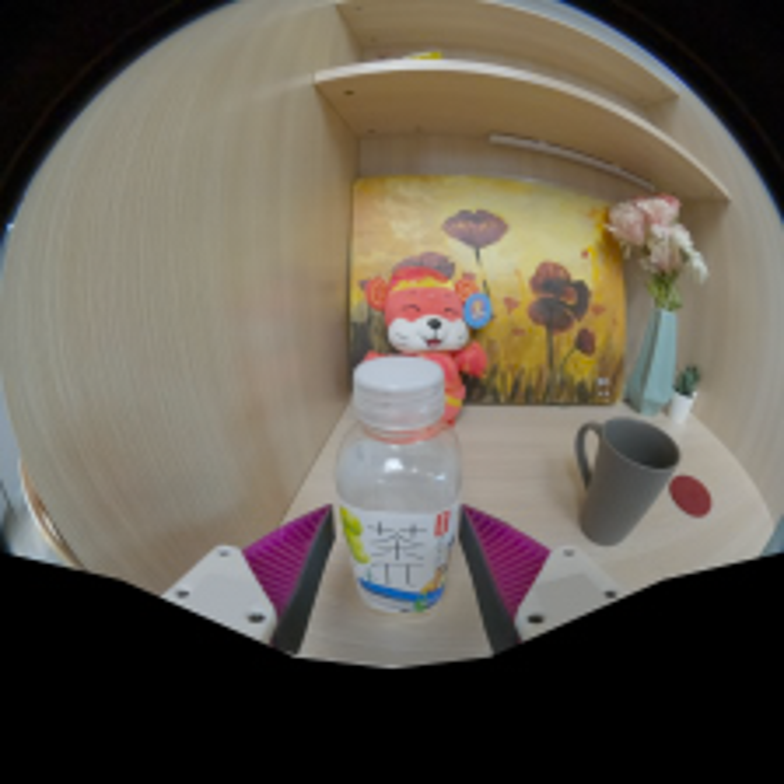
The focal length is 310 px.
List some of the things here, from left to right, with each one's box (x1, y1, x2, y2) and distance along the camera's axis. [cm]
- yellow flower painting: [350, 175, 626, 406]; 43.3 cm
- red plush toy: [364, 252, 486, 424]; 38.0 cm
- gray mug: [574, 416, 679, 546]; 22.5 cm

